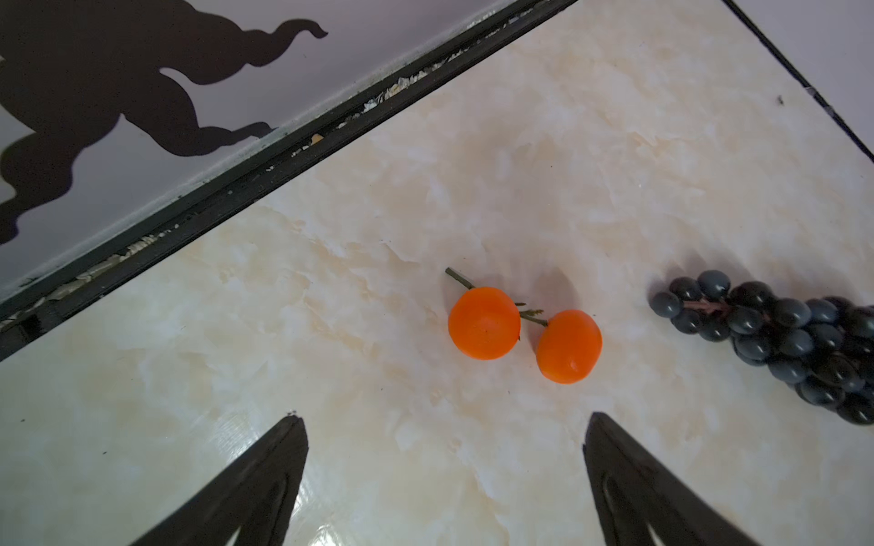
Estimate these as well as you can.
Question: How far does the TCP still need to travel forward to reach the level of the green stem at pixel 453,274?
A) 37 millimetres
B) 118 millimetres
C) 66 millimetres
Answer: B

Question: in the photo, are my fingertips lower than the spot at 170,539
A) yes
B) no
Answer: B

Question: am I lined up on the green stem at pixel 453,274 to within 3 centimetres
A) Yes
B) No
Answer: A

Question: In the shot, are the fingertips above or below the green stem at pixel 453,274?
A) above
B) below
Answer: B

